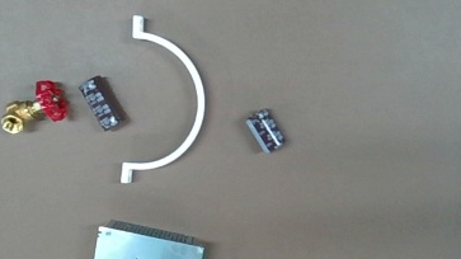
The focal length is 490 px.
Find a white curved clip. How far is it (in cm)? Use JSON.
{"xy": [137, 23], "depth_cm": 56.9}
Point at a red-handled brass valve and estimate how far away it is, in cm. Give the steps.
Location: (51, 104)
Endpoints: (6, 114), (64, 96)
Apparent size = √((64 − 6)² + (114 − 96)²) = 61 px
True size ≈ 7.3 cm
Depth = focal length × true size / apparent size = 490 × 7.3 / 61 = 58.6 cm
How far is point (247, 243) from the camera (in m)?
0.633
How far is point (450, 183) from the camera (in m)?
0.605
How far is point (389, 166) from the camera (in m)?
0.605
